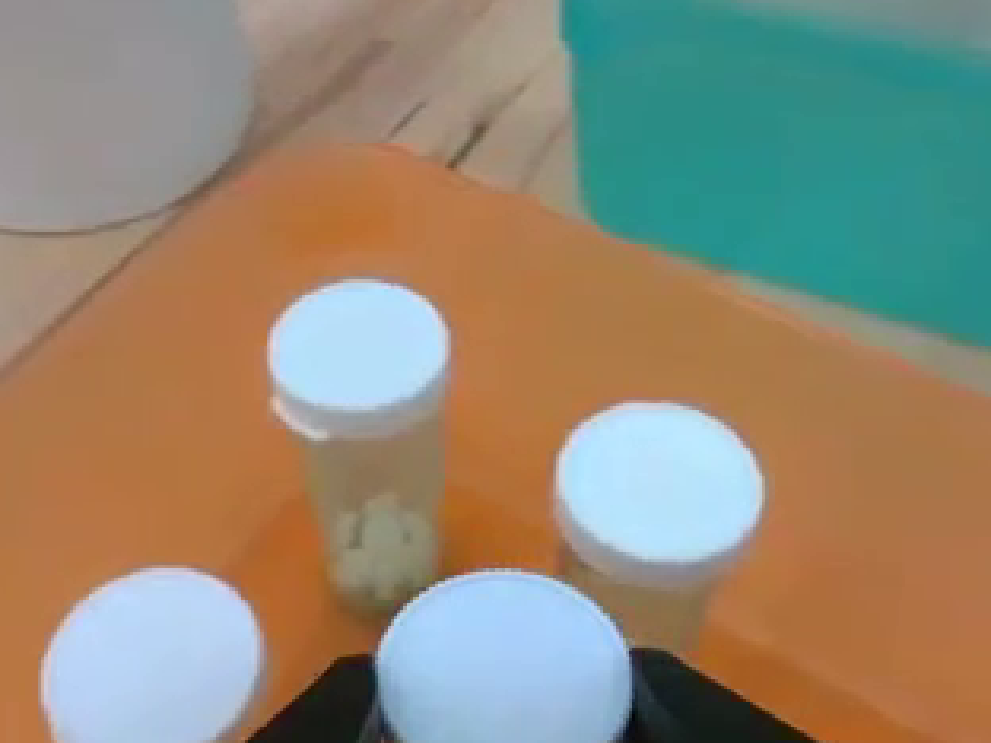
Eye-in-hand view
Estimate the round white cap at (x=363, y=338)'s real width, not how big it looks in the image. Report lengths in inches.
Approximately 1.0 inches.

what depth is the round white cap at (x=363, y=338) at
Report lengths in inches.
Approximately 5.8 inches.

